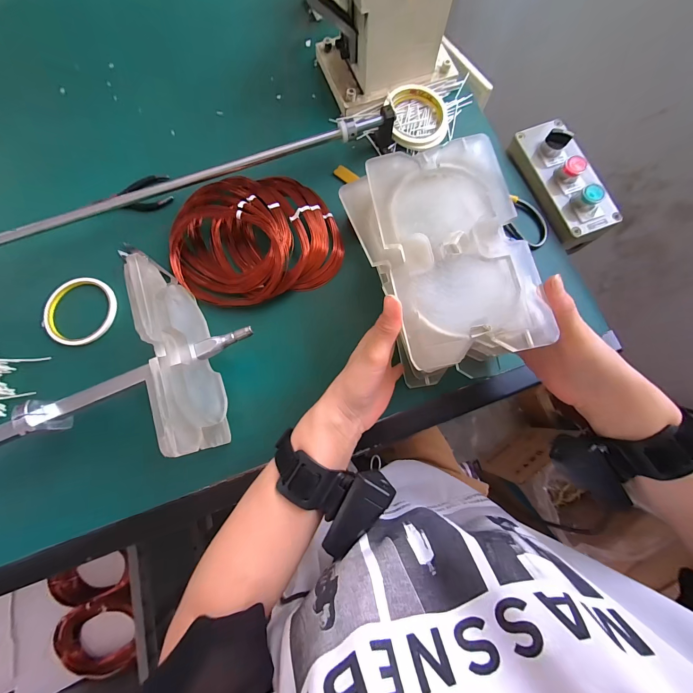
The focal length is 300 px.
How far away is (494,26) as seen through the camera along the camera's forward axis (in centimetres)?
100.9

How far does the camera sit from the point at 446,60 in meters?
0.44

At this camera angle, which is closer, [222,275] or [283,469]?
[283,469]

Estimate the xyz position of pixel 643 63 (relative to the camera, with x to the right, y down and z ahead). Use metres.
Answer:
(0.712, -0.678, 0.724)

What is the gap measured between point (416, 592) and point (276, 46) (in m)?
0.72

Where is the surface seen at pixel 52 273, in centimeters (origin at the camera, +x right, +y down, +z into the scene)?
(-37.9, -9.5, 38.9)

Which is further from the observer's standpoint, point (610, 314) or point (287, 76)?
point (610, 314)

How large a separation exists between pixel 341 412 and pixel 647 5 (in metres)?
1.17

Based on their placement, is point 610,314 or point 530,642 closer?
point 530,642

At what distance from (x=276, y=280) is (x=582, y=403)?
0.34 m

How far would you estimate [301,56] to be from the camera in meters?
0.47

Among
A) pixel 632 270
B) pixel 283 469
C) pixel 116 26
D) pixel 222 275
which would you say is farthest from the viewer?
pixel 632 270

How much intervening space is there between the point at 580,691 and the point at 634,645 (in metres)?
0.05

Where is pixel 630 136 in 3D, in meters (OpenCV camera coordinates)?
(0.736, -0.544, 0.782)

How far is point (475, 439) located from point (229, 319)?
1053 mm

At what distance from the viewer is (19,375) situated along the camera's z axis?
37.9 centimetres

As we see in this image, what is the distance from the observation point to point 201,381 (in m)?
0.30

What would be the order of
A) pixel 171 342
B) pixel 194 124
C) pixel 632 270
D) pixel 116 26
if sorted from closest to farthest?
pixel 171 342
pixel 194 124
pixel 116 26
pixel 632 270

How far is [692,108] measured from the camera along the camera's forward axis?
63.1 centimetres

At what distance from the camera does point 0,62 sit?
0.52 metres

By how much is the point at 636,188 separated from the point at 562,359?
2.976ft

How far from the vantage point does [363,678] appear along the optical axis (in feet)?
0.50

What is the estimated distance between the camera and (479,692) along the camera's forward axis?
0.16 meters
